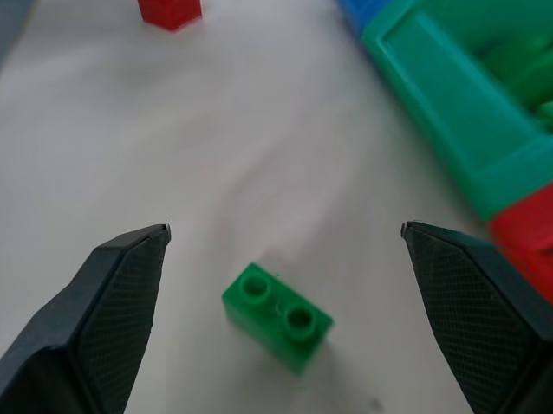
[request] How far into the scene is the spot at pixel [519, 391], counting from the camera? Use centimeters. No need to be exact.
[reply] 6 centimeters
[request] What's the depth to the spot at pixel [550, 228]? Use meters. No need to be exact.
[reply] 0.11 meters
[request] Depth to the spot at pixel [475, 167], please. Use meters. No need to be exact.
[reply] 0.13 meters
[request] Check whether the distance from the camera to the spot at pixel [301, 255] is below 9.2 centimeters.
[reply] nope
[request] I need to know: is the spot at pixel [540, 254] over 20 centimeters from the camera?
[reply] nope
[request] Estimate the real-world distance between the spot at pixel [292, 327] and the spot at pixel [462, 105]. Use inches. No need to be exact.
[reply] 4 inches
